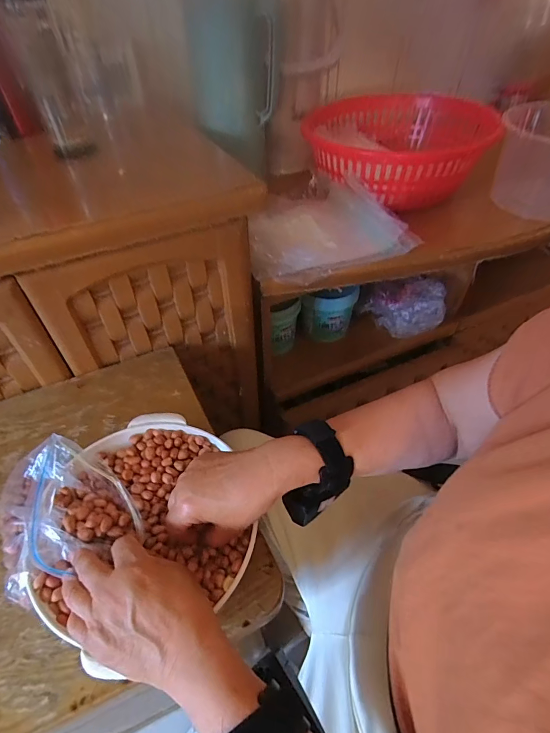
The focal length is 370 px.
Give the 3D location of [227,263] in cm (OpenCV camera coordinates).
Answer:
(-7.3, -13.8, 54.9)

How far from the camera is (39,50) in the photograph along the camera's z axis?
1.801 ft

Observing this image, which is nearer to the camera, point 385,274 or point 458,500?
point 458,500

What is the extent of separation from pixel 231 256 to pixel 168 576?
1.378 feet

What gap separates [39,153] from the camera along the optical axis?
26.80 inches

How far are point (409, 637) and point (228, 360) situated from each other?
0.508 m

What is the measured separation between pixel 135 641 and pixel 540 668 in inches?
9.45

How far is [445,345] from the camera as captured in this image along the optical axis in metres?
1.008

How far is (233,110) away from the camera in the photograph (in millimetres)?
715

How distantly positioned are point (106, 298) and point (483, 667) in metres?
0.524

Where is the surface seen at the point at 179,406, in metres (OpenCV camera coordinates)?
(-0.136, 0.061, 0.497)

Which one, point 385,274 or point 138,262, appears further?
point 385,274

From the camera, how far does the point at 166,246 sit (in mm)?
488

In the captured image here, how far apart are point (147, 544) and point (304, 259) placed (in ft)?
1.508

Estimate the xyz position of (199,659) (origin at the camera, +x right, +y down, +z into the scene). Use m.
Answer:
(-0.052, 0.201, 0.223)

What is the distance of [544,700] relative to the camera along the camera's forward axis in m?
0.155

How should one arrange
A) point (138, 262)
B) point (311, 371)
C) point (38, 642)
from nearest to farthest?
point (38, 642) < point (138, 262) < point (311, 371)

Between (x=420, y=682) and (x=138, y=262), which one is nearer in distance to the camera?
(x=420, y=682)

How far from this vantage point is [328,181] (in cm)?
78.1

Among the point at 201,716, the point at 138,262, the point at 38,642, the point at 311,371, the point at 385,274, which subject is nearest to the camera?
the point at 201,716

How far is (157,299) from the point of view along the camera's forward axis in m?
0.538

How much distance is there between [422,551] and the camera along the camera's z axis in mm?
251

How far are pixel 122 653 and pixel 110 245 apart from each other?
41.7cm
